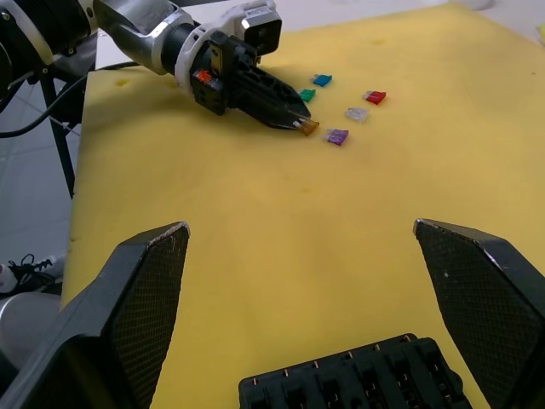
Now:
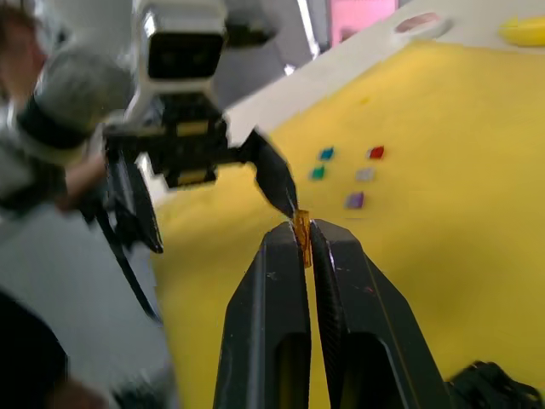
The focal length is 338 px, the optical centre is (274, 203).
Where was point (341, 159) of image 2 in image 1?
[337, 90]
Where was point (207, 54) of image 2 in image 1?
moved
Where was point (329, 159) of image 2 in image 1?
[323, 86]
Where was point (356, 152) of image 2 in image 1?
[354, 88]
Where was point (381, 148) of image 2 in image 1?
[383, 95]
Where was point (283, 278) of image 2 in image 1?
on the gripper
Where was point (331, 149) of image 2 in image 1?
[329, 77]
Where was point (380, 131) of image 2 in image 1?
[386, 77]
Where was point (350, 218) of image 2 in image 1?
[324, 152]
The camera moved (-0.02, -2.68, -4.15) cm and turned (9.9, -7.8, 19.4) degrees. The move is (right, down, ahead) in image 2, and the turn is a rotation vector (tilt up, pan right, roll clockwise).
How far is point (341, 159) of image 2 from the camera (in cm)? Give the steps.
In image 1: (337, 90)
Lens distortion: small
With the camera's turn undone = (337, 90) rotated by (-9.9, 7.8, -19.4) degrees = (350, 127)
Shift in y = 127 − 159 = -32 px
Pixels from centre = 127 − 203 = -76 px
Depth = (focal length × move down − pixels from centre × move ahead) ÷ shift = (338 × (-2.68) − (-76) × (-4.15)) ÷ (-32) = (-905.84 − 315.4) ÷ (-32) = -1221.24 ÷ (-32) = 38.2 cm
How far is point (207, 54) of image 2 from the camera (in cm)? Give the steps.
In image 1: it moved, so can't triangulate
Estimated depth ≈ 18.0 cm
